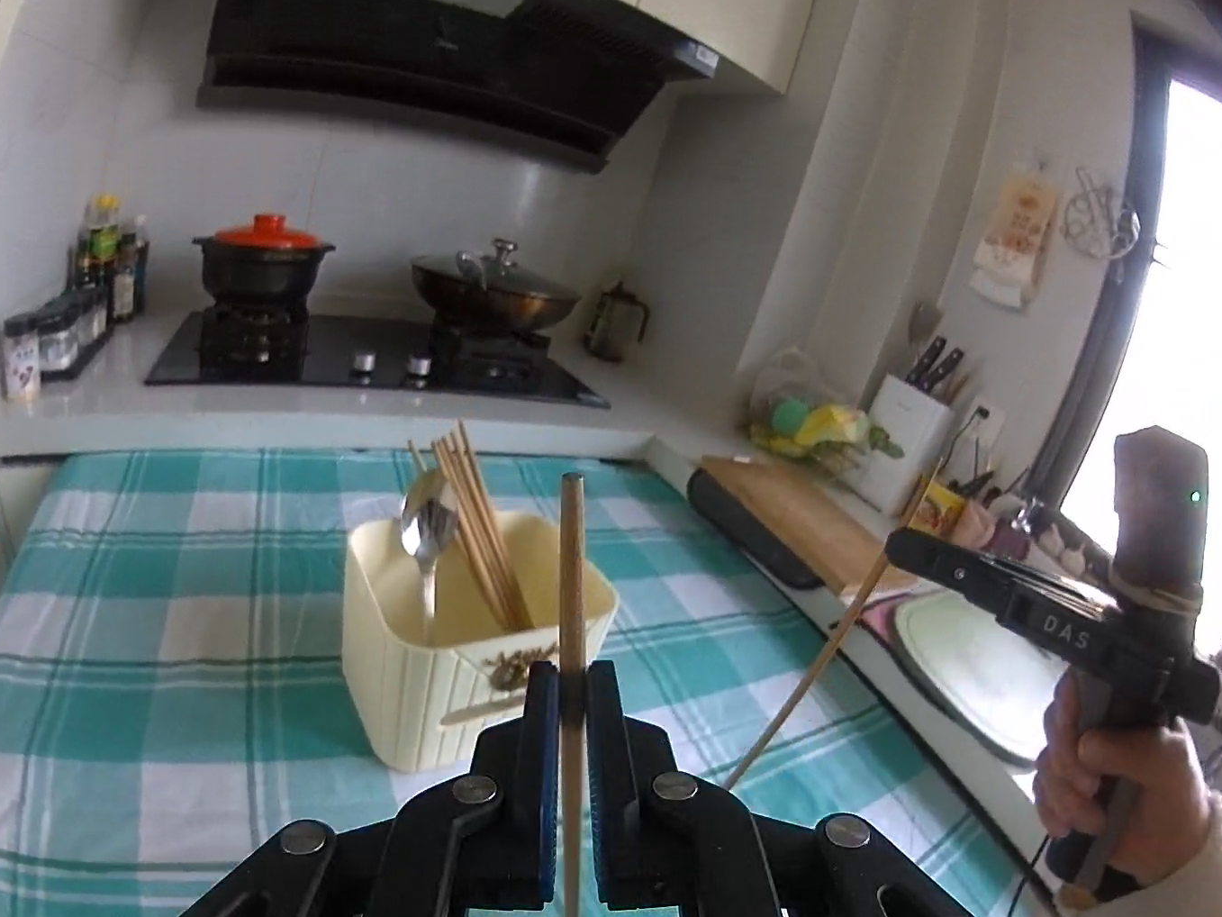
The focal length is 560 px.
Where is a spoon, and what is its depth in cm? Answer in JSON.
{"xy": [428, 514], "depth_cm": 37.1}
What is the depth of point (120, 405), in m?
0.511
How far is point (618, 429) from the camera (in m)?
0.865
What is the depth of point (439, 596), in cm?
39.3
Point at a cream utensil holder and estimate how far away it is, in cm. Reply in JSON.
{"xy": [423, 702], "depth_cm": 30.4}
